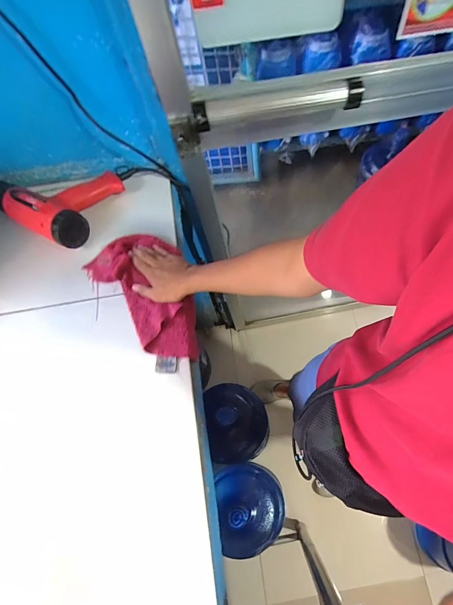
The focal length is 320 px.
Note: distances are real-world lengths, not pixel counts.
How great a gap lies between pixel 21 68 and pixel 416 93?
67.9 cm

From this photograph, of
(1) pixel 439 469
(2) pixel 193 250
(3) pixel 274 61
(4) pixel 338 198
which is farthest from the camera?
(4) pixel 338 198

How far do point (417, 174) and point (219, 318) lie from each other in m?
1.248

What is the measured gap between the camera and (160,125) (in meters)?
0.698

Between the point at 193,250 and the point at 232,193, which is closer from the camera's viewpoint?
the point at 193,250

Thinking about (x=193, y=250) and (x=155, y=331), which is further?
(x=193, y=250)

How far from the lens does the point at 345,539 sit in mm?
1022

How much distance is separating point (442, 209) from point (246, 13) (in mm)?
498

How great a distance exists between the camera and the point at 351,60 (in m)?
1.411

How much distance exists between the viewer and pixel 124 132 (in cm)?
73.9

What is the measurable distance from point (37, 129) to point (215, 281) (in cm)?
49.1

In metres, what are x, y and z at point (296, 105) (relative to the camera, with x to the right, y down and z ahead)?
(0.126, -0.315, 0.579)

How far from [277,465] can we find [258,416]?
1.136 feet

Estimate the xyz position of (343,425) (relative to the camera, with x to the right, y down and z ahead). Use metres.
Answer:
(0.159, 0.168, 0.384)

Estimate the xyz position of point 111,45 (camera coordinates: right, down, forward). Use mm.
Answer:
(-166, -384, 606)

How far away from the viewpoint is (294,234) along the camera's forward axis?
1.772 m

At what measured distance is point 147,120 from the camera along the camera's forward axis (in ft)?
2.288

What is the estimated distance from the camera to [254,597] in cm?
94.1

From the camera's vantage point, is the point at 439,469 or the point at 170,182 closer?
the point at 439,469

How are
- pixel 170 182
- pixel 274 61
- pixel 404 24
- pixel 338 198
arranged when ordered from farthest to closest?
pixel 338 198 > pixel 274 61 > pixel 170 182 > pixel 404 24

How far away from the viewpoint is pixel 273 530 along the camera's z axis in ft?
2.633

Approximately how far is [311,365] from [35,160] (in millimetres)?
713

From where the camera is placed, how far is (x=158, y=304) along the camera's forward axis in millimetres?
623
